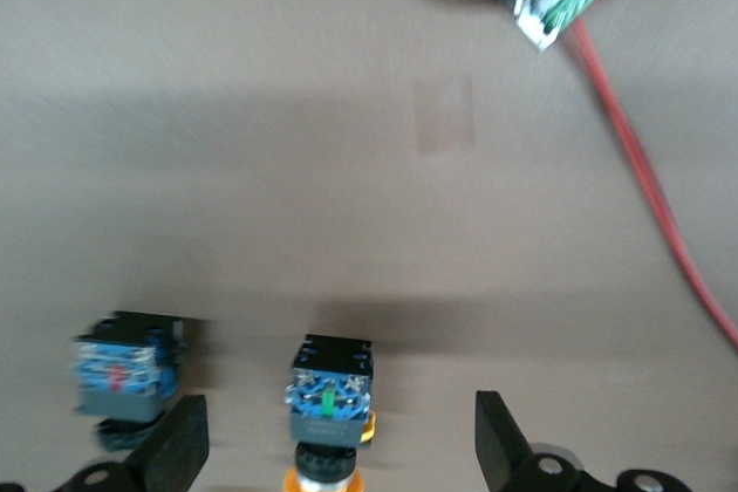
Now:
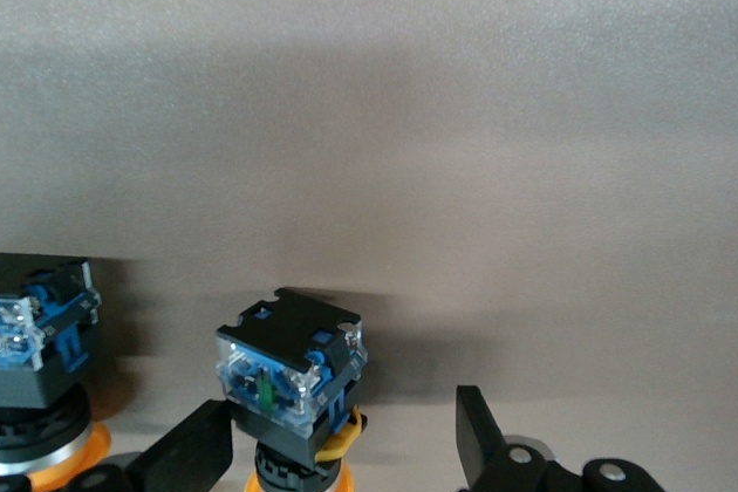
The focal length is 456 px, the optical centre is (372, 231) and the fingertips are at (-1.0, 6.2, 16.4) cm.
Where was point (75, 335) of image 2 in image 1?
[171, 371]
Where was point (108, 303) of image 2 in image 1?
[191, 349]
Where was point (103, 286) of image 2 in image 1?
[190, 337]
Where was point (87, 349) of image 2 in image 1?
[176, 382]
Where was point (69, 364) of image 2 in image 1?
[165, 392]
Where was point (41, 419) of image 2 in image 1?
[143, 430]
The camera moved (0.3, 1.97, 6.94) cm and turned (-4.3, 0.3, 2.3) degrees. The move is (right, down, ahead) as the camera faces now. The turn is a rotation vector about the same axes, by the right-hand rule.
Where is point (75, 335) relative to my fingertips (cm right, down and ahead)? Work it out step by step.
Same point in image 1: (171, 371)
Lens distortion: small
Corrected for the turn = (171, 371) rotated by (4.3, -0.3, -2.3) degrees = (177, 342)
Parallax in x = 177 − 75 = 102 px
Pixels from centre = 177 − 372 = -195 px
Depth = (focal length × move right − pixels from centre × move ahead) / parallax = (456 × 0.3 − (-195) × 6.94) / 102 = (136.8 − (-1353.3)) / 102 = 1490.1 / 102 = 14.6 cm
Right of the camera = (x − centre x) × depth / focal length = (75 − 372) × 14.6 / 456 = -9.5 cm
Down from the camera = (y − centre y) × depth / focal length = (335 − 231) × 14.6 / 456 = 3.3 cm
Offset = (right, down, depth) − fingertips = (-9.5, 3.3, 14.6) − (-1.0, 6.2, 16.4) = (-8.5, -2.9, -1.8) cm
Between the fingers? no
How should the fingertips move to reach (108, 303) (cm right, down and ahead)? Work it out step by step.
Same point in image 1: (191, 349)
Lens distortion: small
Corrected for the turn = (191, 349) rotated by (4.3, -0.3, -2.3) degrees = (195, 320)
Parallax in x = 195 − 108 = 87 px
Pixels from centre = 195 − 372 = -177 px
Depth = (focal length × move right − pixels from centre × move ahead) / parallax = (456 × 0.3 − (-177) × 6.94) / 87 = (136.8 − (-1228.38)) / 87 = 1365.18 / 87 = 15.7 cm
Right of the camera = (x − centre x) × depth / focal length = (108 − 372) × 15.7 / 456 = -9.1 cm
Down from the camera = (y − centre y) × depth / focal length = (303 − 231) × 15.7 / 456 = 2.5 cm
Offset = (right, down, depth) − fingertips = (-9.1, 2.5, 15.7) − (-1.0, 6.2, 16.4) = (-8.1, -3.7, -0.7) cm
Between the fingers? no
